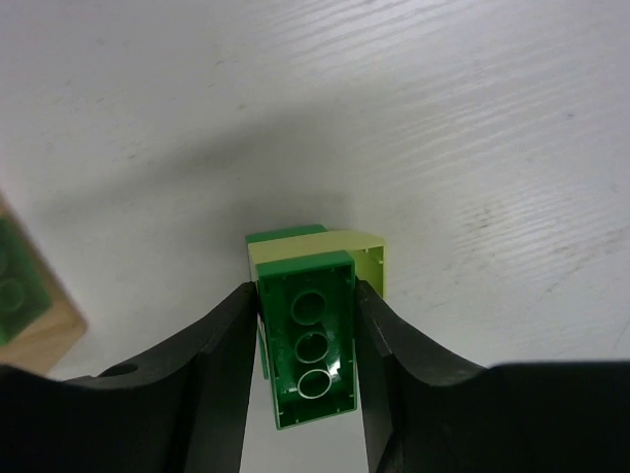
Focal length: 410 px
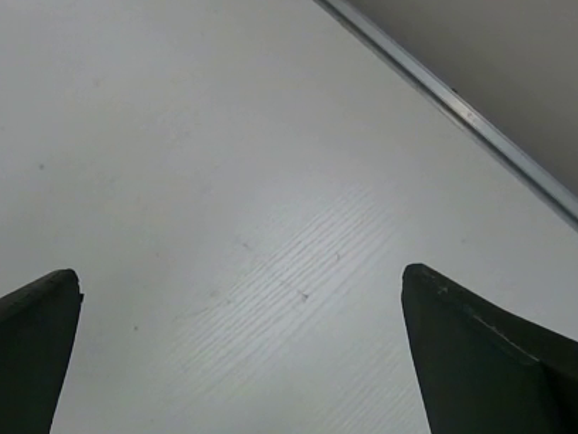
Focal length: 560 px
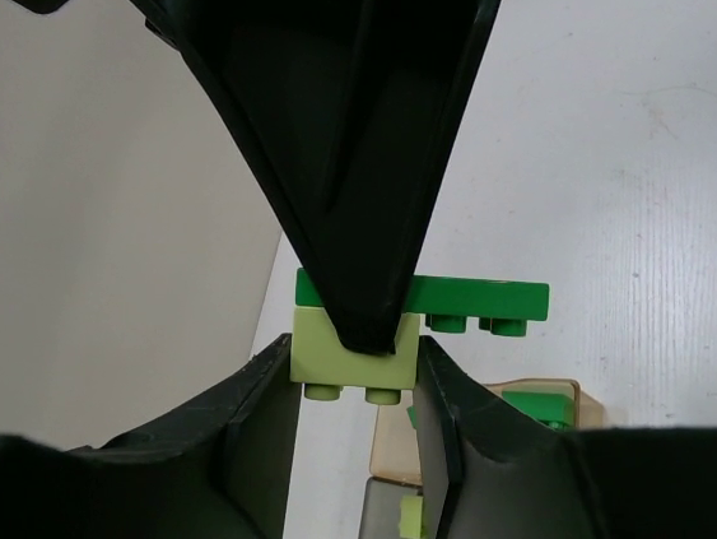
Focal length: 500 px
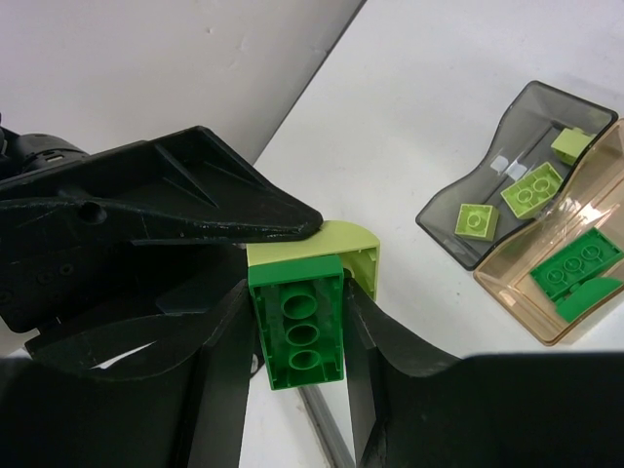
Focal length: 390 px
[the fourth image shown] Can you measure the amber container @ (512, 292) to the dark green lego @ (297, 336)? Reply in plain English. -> As the crow flies, the amber container @ (512, 292) to the dark green lego @ (297, 336) is 28.3 cm.
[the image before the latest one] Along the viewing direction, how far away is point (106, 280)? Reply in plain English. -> The camera is separated from point (106, 280) by 51.4 cm.
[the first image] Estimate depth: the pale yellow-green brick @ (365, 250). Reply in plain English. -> The estimated depth of the pale yellow-green brick @ (365, 250) from the camera is 14.9 cm.
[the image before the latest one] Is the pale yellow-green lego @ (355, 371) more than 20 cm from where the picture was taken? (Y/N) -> N
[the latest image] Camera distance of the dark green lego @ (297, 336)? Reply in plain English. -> The distance from the camera to the dark green lego @ (297, 336) is 14.6 cm.
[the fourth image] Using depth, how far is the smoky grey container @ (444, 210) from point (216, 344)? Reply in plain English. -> As the crow flies, the smoky grey container @ (444, 210) to point (216, 344) is 34.1 cm.
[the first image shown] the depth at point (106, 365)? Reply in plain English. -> The estimated depth of point (106, 365) from the camera is 20.8 cm.
